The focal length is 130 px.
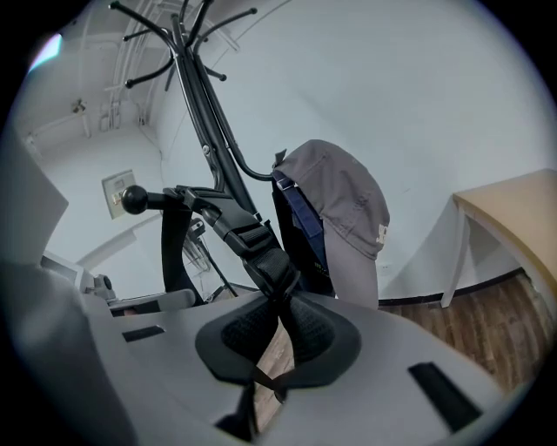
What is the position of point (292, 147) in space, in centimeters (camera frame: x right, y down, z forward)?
(6.6, -40.9, 64.6)

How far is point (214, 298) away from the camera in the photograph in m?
2.116

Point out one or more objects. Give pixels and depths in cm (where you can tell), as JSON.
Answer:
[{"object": "grey fabric", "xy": [341, 203], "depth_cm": 15.7}, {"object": "backpack", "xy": [301, 231]}, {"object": "buckle", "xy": [251, 237]}]

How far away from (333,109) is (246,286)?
2.066 meters

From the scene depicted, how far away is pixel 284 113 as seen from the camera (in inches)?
22.86

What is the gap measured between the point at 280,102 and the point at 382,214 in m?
0.768

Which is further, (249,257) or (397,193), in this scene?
(397,193)

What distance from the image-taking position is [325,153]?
167 mm

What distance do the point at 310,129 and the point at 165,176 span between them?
2257mm

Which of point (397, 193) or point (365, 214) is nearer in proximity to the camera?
point (365, 214)

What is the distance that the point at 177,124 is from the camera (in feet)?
3.489

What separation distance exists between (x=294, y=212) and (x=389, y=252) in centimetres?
76.2

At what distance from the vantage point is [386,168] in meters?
0.474

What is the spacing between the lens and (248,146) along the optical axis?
769 mm

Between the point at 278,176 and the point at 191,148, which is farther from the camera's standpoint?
the point at 191,148

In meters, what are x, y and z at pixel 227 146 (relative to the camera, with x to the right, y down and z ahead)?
(-0.077, -0.112, 0.168)

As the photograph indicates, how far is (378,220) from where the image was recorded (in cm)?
15.3

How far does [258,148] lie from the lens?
742 mm
